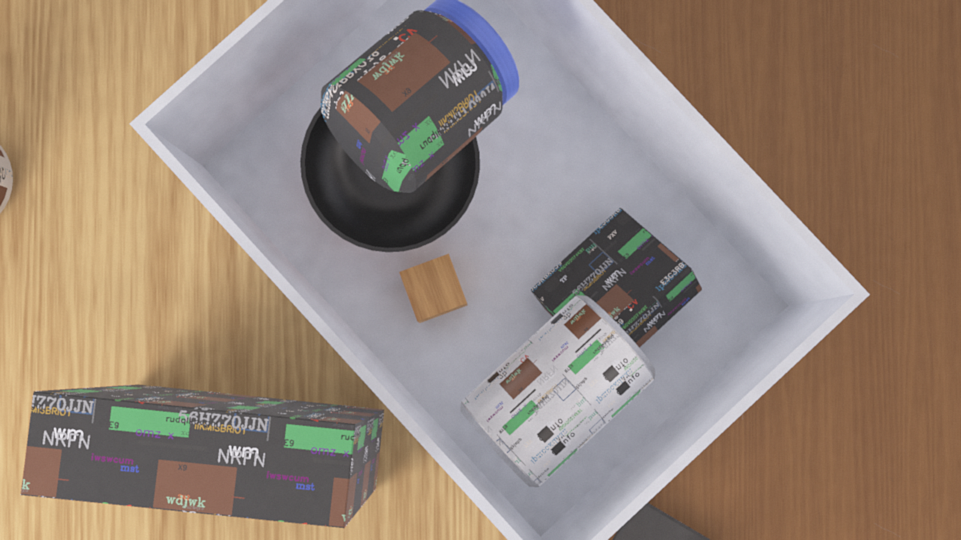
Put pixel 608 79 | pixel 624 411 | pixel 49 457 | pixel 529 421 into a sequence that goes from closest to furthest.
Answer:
pixel 49 457 < pixel 529 421 < pixel 608 79 < pixel 624 411

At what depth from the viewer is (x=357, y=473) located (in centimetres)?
77.1

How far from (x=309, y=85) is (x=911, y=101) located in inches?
17.61

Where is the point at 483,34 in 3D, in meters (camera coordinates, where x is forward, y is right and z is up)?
(0.777, 0.002, 0.141)

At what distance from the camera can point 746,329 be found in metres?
0.948

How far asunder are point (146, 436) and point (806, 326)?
406 mm

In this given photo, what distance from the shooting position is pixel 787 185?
3.154 feet

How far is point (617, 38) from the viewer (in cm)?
79.4

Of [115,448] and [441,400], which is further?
[441,400]

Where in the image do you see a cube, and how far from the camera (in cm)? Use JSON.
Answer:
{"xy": [433, 288], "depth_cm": 91.2}

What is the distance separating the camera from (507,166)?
3.138 feet

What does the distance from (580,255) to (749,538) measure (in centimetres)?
24.2

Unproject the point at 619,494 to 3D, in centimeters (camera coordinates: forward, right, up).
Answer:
(82.8, 8.9, -14.3)

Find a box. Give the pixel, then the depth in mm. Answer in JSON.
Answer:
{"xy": [203, 453], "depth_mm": 721}

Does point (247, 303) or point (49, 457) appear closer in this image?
point (49, 457)

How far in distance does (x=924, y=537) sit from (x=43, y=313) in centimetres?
66.4

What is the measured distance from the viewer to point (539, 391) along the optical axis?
2.638 feet

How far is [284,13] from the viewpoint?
81.5 cm

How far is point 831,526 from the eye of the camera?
37.15 inches
